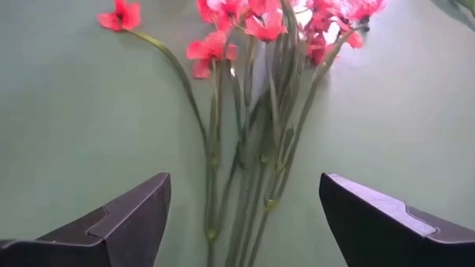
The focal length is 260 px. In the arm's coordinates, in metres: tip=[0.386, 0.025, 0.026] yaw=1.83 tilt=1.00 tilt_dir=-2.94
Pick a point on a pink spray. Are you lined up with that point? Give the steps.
Pink spray: at (269, 95)
Where the gripper would land, going straight down: (241, 216)
Gap right in the image ≈ 0.020 m
Gap up in the image ≈ 0.083 m
Image right, in the arm's axes = (cos(yaw), sin(yaw)) = (cos(1.83), sin(1.83)) = (-0.256, 0.967)
Image up, in the arm's axes = (-sin(yaw), cos(yaw)) = (-0.967, -0.256)
Move = gap right × image right + gap up × image up = 0.020 × (-0.256, 0.967) + 0.083 × (-0.967, -0.256) = (-0.085, -0.002) m
Target = tip + move = (0.386, 0.025) + (-0.085, -0.002) = (0.301, 0.023) m
Distance to move = √((-0.085)² + (-0.002)²) = 0.085 m
Lined up (within 0.02 m)? 0.085 ≥ 0.02, so no
